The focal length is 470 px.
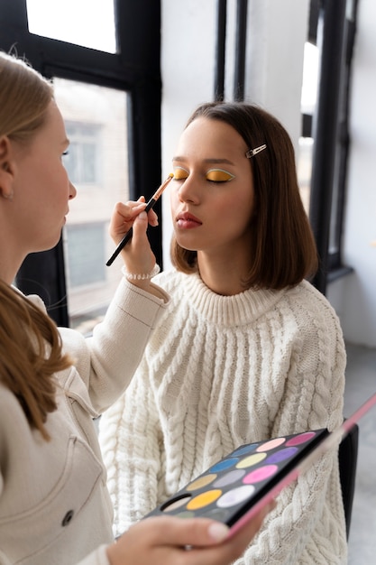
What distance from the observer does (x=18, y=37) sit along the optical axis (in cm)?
95

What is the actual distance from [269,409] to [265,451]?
30 cm

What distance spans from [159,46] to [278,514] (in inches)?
48.3

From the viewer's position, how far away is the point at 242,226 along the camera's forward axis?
802 millimetres

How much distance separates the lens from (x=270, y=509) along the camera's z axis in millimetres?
409

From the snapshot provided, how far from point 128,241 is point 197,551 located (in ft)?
1.71

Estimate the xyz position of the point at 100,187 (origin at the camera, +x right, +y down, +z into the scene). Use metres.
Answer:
(-0.24, -0.26, 1.26)

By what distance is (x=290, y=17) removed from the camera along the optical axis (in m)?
1.48

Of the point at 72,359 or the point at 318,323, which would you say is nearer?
the point at 72,359

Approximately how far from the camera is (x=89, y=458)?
0.61 m

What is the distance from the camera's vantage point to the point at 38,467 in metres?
0.54

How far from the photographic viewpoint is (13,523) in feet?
1.75

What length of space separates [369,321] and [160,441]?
2.36m

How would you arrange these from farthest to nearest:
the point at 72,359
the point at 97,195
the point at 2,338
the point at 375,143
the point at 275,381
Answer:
the point at 375,143, the point at 97,195, the point at 275,381, the point at 72,359, the point at 2,338

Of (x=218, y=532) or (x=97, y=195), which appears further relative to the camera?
(x=97, y=195)

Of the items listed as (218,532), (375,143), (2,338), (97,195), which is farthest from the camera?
(375,143)

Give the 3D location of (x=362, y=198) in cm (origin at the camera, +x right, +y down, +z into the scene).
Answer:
(107, -52, 287)

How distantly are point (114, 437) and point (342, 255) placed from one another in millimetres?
2456

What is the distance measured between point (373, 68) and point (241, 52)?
1.74 m

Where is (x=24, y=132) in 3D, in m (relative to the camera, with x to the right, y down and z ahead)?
(-0.19, -0.17, 0.54)

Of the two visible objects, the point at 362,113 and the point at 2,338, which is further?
the point at 362,113

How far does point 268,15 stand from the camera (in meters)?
1.38

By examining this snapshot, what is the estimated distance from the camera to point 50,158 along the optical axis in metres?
0.58
